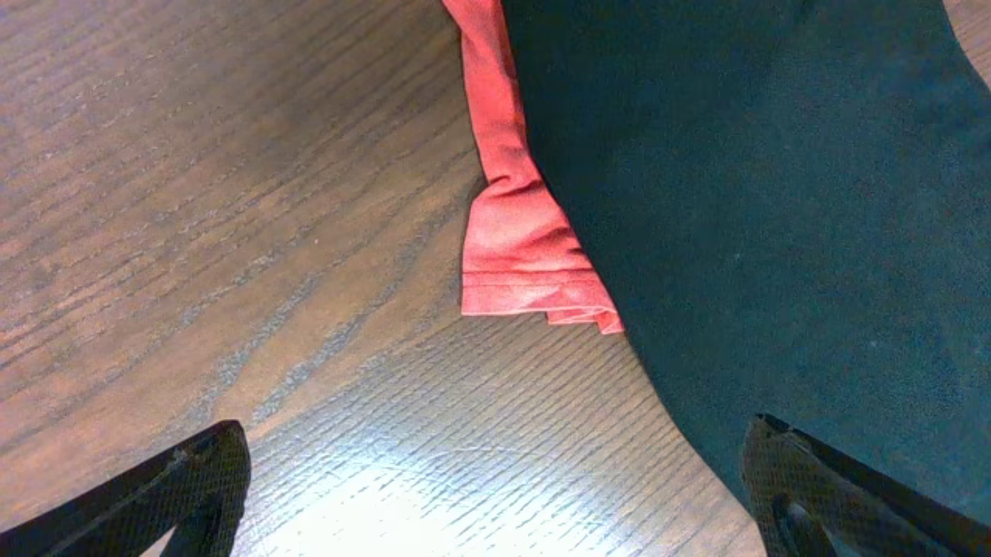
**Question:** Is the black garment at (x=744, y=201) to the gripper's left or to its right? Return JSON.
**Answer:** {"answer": "right"}

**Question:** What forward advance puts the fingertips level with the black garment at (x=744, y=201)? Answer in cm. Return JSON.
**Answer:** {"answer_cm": 16.1}

